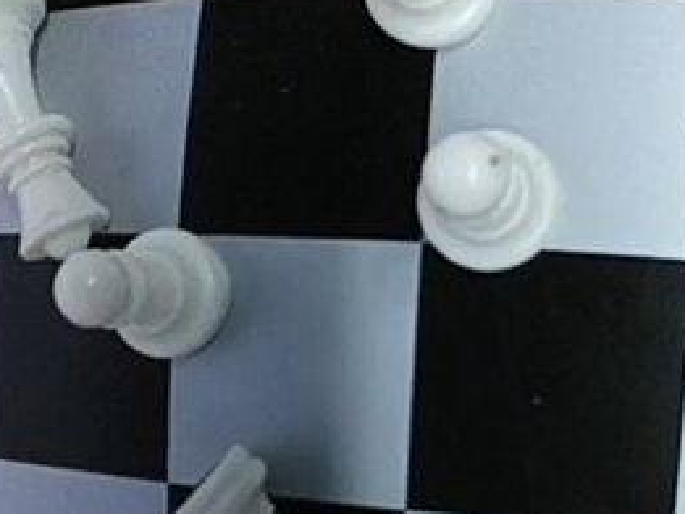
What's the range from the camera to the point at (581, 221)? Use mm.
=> 99
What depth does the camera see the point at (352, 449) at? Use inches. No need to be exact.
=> 4
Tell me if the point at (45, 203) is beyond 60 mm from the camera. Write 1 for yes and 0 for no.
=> 1
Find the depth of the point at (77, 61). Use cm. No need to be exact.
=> 12
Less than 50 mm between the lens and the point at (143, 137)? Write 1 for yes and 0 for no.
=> 0
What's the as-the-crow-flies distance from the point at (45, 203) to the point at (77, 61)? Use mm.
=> 23
